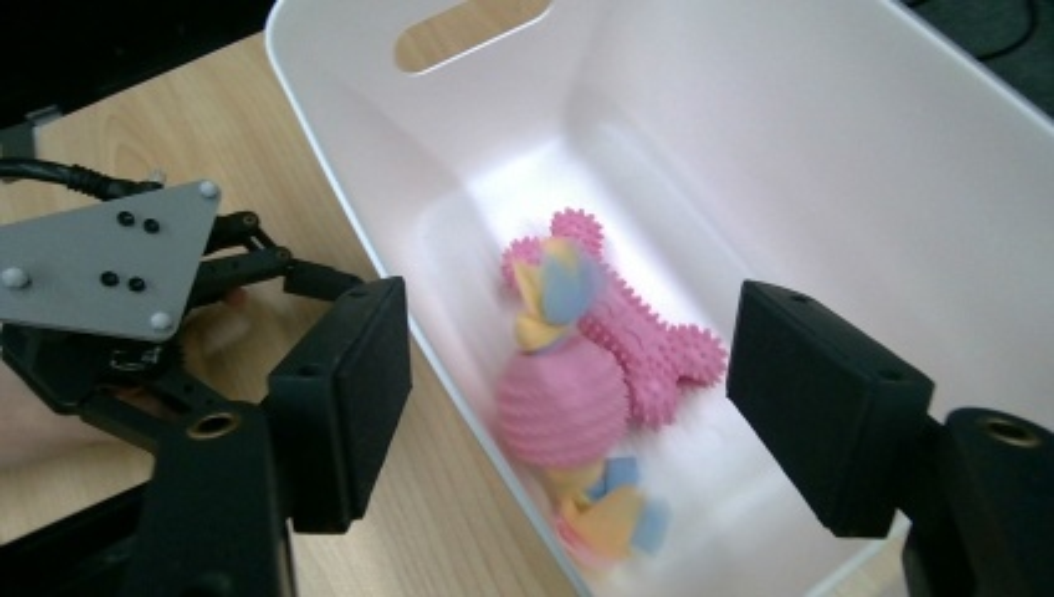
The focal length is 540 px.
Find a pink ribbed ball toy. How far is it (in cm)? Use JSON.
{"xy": [563, 411], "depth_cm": 22.2}
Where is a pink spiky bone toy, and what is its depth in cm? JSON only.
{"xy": [635, 329], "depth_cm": 24.9}
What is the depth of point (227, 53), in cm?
37.9
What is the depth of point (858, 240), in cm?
22.6
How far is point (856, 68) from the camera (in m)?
0.192
